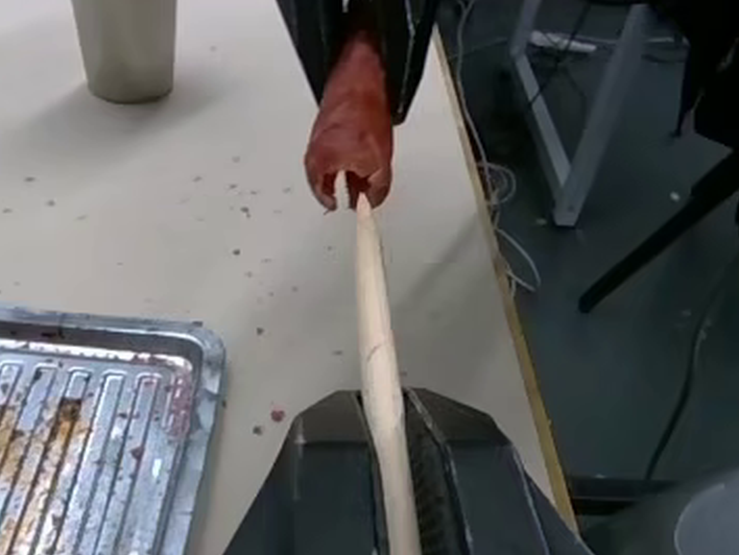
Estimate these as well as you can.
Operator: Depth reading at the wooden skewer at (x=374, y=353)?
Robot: Looks like 106 millimeters.
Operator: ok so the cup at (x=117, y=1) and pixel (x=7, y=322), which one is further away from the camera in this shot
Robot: That's the cup at (x=117, y=1).
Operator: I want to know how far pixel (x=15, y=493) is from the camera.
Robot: Pixel (x=15, y=493) sits about 239 millimeters away.
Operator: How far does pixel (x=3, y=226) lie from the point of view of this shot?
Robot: The depth is 343 millimeters.
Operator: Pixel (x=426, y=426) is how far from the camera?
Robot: The depth is 82 millimeters.
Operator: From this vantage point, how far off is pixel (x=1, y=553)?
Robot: Somewhere near 223 millimeters.
